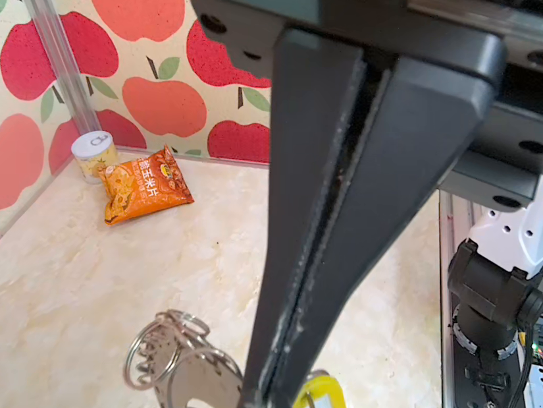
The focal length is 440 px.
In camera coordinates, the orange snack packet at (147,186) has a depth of 758 millimeters.
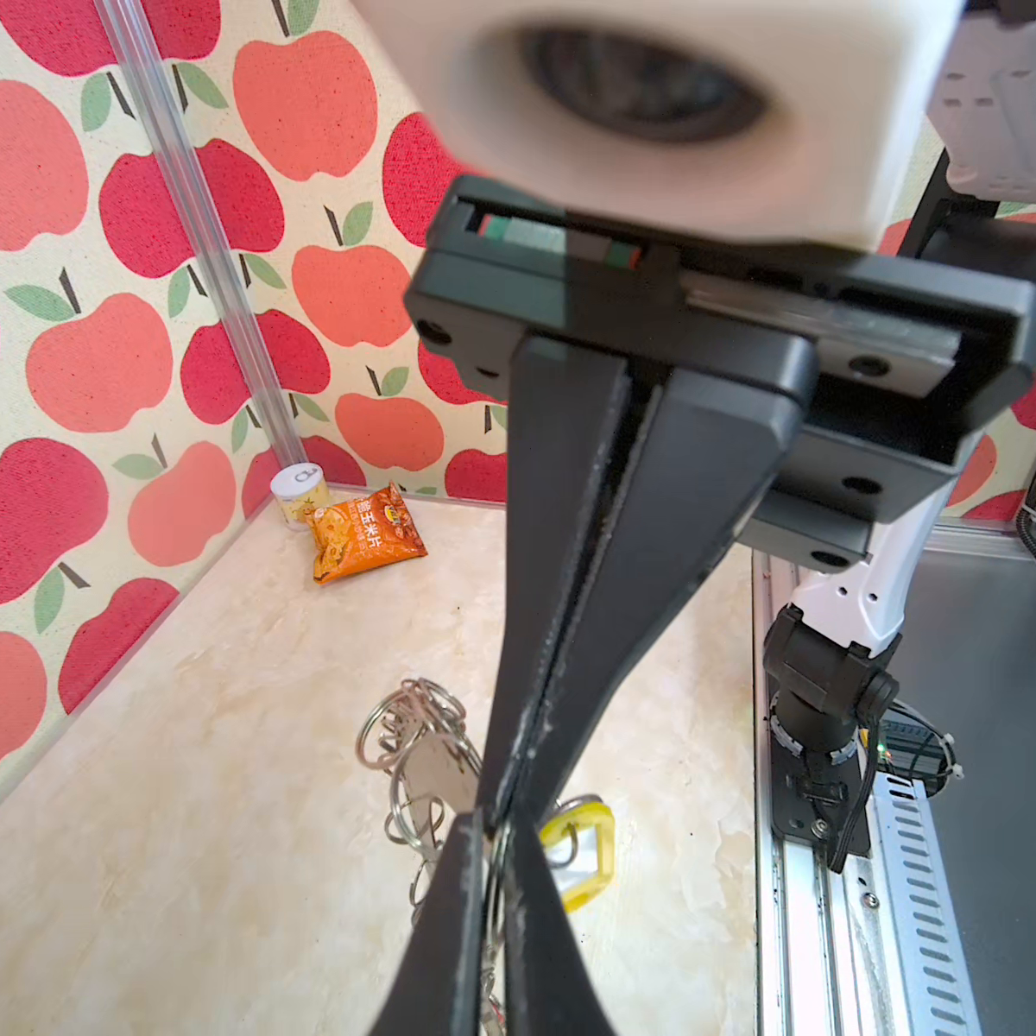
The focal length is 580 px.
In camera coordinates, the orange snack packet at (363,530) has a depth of 772 millimeters.
